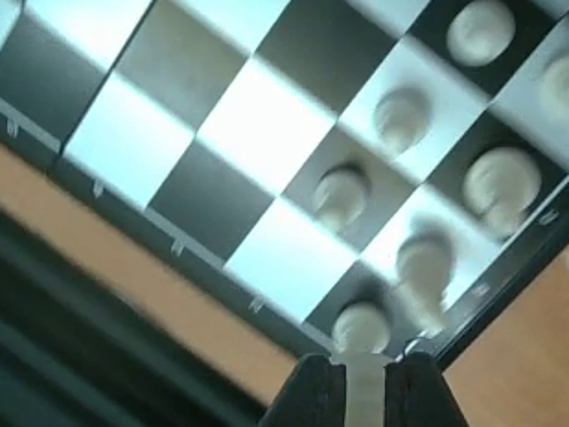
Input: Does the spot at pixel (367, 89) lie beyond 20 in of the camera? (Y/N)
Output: N
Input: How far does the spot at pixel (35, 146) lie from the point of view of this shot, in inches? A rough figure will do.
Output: I'd estimate 9 in.
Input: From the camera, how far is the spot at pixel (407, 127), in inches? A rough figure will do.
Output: The depth is 8 in.
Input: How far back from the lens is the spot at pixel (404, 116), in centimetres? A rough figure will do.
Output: I'd say 21 cm.
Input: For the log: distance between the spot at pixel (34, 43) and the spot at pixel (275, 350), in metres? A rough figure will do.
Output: The distance is about 0.13 m.
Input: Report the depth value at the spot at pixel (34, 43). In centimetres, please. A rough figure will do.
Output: Approximately 22 cm.
